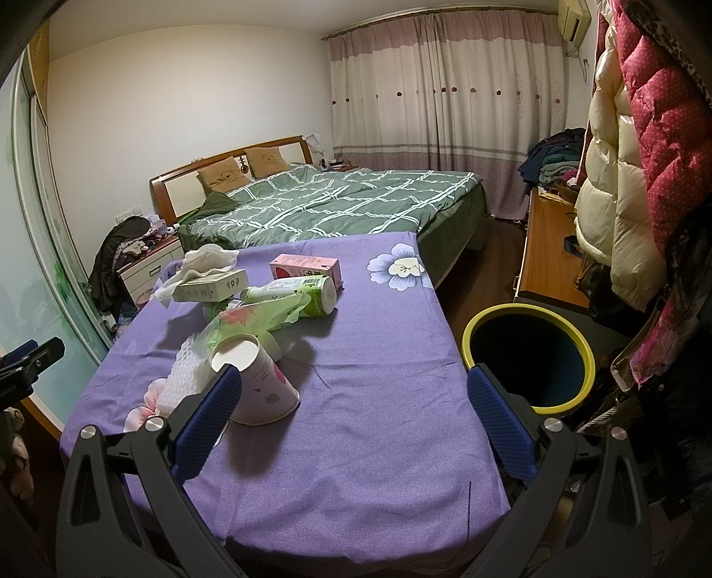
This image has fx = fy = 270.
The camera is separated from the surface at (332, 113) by 10.4 ft.
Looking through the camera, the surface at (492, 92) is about 6.5 ft away.
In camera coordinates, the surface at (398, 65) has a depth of 7.7 ft.
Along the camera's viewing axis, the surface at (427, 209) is 4.2 ft out.
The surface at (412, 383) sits 0.9 ft from the camera.
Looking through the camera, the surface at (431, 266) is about 4.1 ft away.
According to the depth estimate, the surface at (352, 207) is 4.7 ft from the camera.
